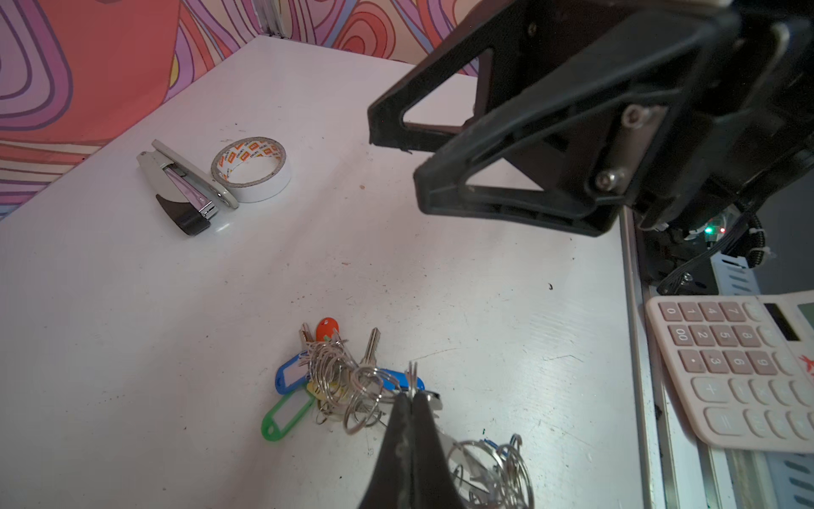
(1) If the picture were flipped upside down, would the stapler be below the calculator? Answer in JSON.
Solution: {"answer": "yes"}
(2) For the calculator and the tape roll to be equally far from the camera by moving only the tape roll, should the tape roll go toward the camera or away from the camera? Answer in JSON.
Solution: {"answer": "toward the camera"}
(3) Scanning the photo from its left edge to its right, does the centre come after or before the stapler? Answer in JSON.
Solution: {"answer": "after"}
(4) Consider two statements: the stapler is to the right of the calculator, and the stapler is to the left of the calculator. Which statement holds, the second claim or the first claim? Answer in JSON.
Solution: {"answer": "the second claim"}
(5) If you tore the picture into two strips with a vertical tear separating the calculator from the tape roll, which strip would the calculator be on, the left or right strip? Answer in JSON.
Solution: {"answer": "right"}
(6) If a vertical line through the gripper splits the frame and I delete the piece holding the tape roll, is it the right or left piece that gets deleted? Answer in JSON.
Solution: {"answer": "left"}
